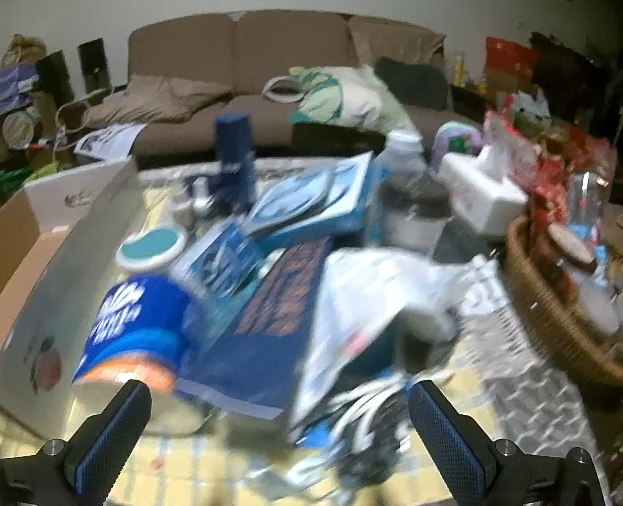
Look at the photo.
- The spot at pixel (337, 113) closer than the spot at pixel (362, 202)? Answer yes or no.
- no
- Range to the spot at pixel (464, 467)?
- 61 millimeters
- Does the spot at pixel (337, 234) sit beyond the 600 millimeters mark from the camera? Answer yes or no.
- no
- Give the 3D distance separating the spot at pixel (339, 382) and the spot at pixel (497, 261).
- 331 millimeters
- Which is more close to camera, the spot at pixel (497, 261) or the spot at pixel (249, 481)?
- the spot at pixel (249, 481)
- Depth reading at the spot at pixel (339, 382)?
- 211 millimeters
